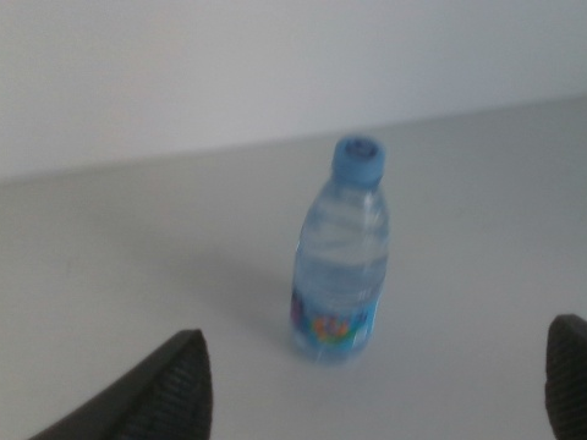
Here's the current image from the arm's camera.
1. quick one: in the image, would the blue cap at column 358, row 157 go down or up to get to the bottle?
Down
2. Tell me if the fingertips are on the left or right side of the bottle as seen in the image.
Right
